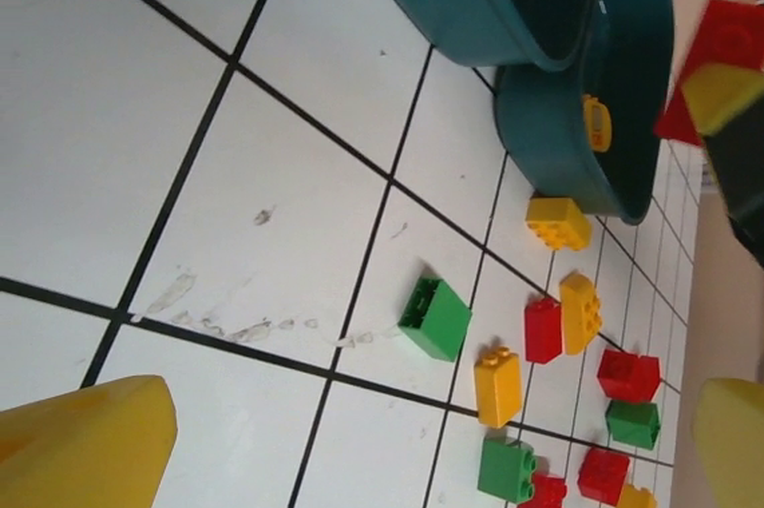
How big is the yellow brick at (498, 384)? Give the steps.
True span ≈ 4.8 cm
Edge pixels: (498, 348), (498, 427)
Apparent span = 427 - 348 = 79 px
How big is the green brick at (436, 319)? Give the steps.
True span ≈ 3.6 cm
Edge pixels: (423, 349), (451, 289)
Apparent span = √((451 - 423)² + (349 - 289)²) = 66 px
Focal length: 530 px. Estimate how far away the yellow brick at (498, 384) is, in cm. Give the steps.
Distance = focal length × true span / apparent span = 530 × 4.8 / 79 = 32.2 cm
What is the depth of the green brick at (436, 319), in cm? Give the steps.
Distance = focal length × true span / apparent span = 530 × 3.6 / 66 = 28.9 cm
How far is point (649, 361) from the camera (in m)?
0.57
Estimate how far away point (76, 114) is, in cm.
16.1
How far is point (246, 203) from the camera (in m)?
0.21
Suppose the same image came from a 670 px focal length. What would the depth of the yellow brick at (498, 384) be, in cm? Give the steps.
Distance = focal length × true span / apparent span = 670 × 4.8 / 79 = 40.7 cm
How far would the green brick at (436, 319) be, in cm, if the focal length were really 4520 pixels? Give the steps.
Distance = focal length × true span / apparent span = 4520 × 3.6 / 66 = 246.5 cm
